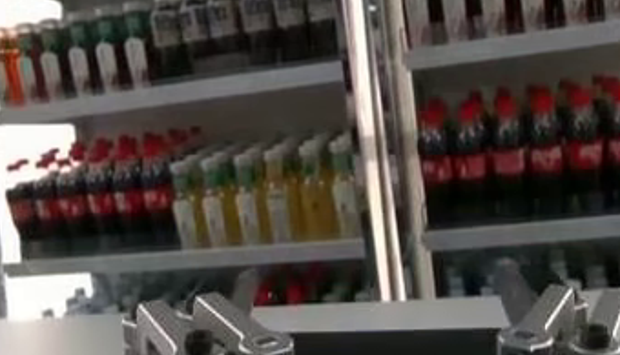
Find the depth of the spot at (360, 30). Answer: approximately 41.5 inches
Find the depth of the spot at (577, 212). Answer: approximately 43.5 inches
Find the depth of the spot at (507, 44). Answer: approximately 42.7 inches
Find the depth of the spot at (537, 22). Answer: approximately 43.3 inches
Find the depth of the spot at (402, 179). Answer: approximately 45.7 inches
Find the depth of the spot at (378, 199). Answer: approximately 42.9 inches
